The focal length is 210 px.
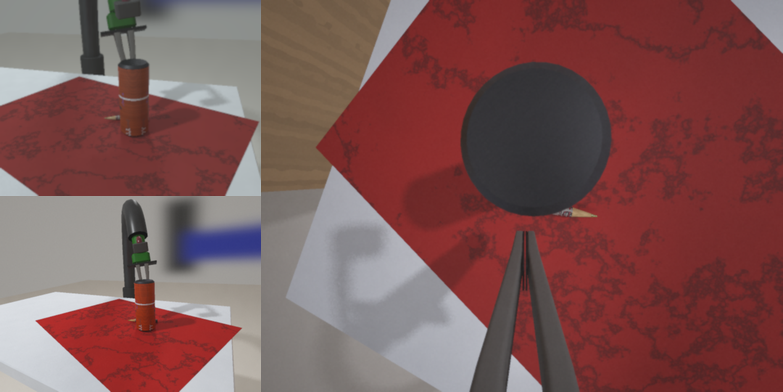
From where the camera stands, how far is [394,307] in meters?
0.237

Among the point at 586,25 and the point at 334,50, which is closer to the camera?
the point at 586,25

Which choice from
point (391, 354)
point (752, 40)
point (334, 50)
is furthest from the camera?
point (334, 50)

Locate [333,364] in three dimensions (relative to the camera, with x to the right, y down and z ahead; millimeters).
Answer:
(-963, 860, 1046)

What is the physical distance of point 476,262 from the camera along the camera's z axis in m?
0.219

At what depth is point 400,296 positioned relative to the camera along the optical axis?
0.235 m

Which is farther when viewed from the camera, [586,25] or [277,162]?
[277,162]

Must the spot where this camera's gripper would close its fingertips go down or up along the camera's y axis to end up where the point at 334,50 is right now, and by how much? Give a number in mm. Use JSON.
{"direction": "up", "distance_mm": 325}

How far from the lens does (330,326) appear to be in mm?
1024

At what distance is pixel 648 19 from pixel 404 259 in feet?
1.091

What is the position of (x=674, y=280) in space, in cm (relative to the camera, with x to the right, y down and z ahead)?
(14.7, 8.2, 19.7)

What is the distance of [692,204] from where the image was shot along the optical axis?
0.188m

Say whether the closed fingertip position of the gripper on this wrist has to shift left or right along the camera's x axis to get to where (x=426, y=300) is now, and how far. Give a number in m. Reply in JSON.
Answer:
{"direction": "left", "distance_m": 0.110}

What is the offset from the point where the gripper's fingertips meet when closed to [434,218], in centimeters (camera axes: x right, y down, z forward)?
(-9.6, -0.9, 7.3)

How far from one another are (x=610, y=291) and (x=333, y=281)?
31.5 cm

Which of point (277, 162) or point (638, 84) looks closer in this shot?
point (638, 84)

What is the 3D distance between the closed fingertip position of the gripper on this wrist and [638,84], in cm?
17.1

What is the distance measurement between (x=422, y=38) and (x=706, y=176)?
0.976 feet

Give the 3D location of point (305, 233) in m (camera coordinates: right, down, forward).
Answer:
(-1.039, 0.179, 0.985)

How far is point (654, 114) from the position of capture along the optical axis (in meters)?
0.184

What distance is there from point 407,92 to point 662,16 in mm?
244

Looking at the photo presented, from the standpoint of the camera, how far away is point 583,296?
20.9cm

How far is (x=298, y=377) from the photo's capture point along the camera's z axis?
1.082 meters

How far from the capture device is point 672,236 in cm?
19.3

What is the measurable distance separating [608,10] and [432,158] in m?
0.212

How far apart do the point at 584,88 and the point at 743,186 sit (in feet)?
0.699

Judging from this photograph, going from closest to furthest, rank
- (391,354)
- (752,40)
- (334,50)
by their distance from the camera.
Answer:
(752,40) < (391,354) < (334,50)
